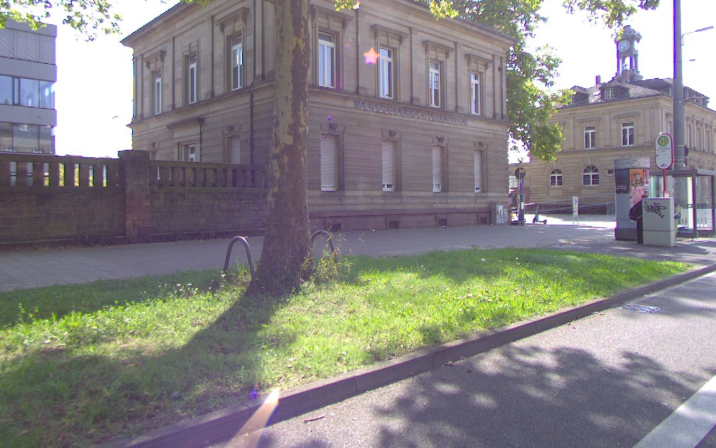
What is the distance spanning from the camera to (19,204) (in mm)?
12621

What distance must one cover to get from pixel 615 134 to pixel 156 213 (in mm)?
48117

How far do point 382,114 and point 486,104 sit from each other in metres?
8.28

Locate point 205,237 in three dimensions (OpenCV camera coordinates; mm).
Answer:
(-4778, 408, 16279)

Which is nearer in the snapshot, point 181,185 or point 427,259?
point 427,259

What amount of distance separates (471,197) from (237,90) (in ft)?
42.8

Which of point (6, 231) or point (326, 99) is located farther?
point (326, 99)

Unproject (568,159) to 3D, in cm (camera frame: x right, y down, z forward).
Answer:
(2082, -626, 5500)

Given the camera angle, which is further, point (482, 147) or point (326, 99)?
point (482, 147)

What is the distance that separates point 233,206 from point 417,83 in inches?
431

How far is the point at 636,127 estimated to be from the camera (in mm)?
56025

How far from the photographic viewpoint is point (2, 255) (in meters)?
11.3

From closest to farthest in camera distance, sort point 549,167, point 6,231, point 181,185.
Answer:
point 6,231
point 181,185
point 549,167

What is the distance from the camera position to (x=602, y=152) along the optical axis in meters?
52.8

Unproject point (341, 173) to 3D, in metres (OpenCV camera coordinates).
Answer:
(-0.66, -1.88, 20.67)

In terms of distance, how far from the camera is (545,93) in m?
38.2

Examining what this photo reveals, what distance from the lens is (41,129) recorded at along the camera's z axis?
140ft

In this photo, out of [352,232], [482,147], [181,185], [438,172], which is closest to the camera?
[181,185]

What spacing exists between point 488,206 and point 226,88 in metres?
14.5

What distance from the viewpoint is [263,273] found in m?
7.66

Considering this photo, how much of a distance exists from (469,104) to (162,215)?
17140 millimetres

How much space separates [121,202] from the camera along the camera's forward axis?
1446 centimetres

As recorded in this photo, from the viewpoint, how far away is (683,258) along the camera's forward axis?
13476 mm
